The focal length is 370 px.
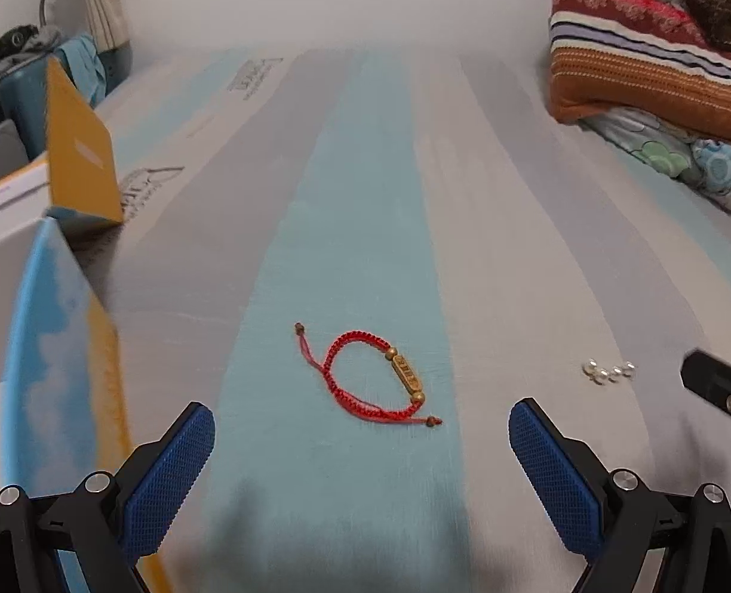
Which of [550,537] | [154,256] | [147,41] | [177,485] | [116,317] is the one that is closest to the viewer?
[177,485]

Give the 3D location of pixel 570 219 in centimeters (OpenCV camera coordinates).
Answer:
(24.8, -9.5, 38.8)

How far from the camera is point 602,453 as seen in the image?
0.190 m

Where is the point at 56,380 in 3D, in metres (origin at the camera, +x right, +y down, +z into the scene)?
(-0.147, 0.039, 0.125)

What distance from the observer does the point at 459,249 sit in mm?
329

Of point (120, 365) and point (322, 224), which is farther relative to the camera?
point (322, 224)

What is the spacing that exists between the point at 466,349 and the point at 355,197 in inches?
8.71

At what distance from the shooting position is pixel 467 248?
33.1 cm

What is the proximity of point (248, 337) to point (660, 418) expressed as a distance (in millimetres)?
321

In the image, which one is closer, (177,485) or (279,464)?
(177,485)

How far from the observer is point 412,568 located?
0.152 metres

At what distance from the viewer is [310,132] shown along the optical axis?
529 mm

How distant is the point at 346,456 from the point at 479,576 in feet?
0.342

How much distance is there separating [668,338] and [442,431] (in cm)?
25.0

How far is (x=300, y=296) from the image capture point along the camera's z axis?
0.917 feet

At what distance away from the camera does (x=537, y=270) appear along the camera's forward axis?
314 millimetres

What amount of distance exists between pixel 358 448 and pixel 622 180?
623 mm

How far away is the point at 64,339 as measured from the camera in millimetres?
148

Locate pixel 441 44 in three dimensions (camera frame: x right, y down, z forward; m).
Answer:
(0.230, -0.760, 0.899)

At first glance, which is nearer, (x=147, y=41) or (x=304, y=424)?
(x=304, y=424)

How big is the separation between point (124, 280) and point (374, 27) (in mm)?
1008

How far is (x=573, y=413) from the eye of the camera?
211mm

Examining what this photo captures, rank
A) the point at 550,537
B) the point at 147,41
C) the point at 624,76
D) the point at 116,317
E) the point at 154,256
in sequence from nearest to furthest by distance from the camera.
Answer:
1. the point at 550,537
2. the point at 116,317
3. the point at 154,256
4. the point at 624,76
5. the point at 147,41
